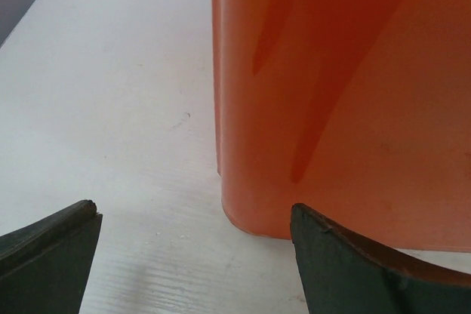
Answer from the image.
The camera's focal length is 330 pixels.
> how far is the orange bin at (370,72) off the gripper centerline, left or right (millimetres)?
right by 57 mm
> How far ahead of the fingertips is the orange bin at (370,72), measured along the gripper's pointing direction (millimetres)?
6 mm
